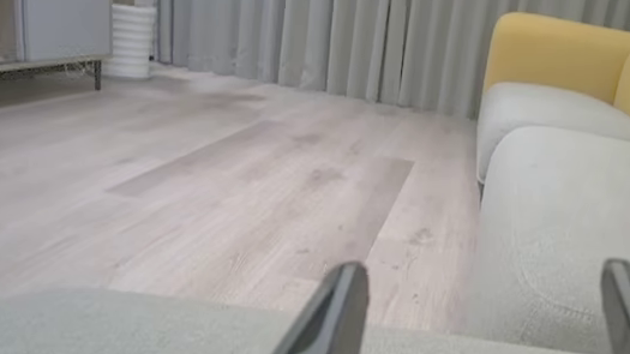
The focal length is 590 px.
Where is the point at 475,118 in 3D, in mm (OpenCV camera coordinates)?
(973, -371, 3551)

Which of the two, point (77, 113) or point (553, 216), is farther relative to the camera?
point (77, 113)

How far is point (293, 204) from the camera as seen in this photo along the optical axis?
5.778 ft

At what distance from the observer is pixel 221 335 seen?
16.03 inches

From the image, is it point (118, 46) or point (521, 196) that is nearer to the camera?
point (521, 196)

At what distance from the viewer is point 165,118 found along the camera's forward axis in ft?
8.596

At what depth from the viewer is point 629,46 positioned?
2.454 meters

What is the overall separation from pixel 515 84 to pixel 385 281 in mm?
1550

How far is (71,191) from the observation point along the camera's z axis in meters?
1.706

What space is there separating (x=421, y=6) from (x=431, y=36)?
177mm

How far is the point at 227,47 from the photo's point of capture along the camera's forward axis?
3883 millimetres

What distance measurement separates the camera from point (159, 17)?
3937 mm

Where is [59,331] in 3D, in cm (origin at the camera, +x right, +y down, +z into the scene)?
(-15.6, 9.9, 41.2)

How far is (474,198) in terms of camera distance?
197.4cm

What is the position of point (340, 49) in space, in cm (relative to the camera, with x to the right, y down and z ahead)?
(16.6, -76.2, 371.0)

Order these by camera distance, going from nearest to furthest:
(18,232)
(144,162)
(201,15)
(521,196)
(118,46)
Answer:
1. (521,196)
2. (18,232)
3. (144,162)
4. (118,46)
5. (201,15)

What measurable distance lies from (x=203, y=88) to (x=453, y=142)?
135.7 centimetres

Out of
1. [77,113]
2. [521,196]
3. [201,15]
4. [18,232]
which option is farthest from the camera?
[201,15]

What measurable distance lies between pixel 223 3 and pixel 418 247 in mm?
2714

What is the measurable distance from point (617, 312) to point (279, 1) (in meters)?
3.807

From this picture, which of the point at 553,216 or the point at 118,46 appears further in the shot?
the point at 118,46

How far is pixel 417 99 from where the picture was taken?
3658 millimetres

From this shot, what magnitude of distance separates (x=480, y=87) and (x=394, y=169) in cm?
155.9
